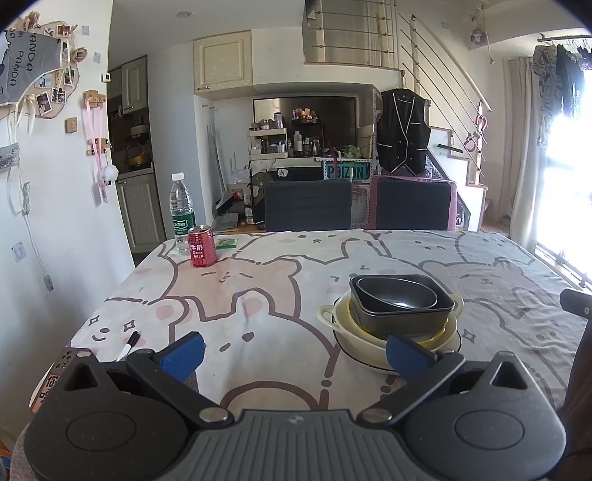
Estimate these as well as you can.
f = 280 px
farther from camera: the spot at pixel (228,186) than the spot at pixel (309,241)?
Answer:
yes
Tell me how much more distant the spot at pixel (296,101) is than the spot at pixel (222,67). Give it in meters. No need to be exact. Tell me briefly.
Answer:
0.5 metres.
So how far away from us is the spot at pixel (221,152) in this picture, in meters? No need to be exact. Tell me briefly.
Answer:
About 2.5 metres.
The spot at pixel (191,213) — depth, in meters? No need to be exact. Tell me briefly.
Answer:
Maybe 0.7 metres.
What distance separates the spot at pixel (214,386) from the camera, in meters? No need to be exact. Tell me briefly.
Answer:
About 0.3 metres.
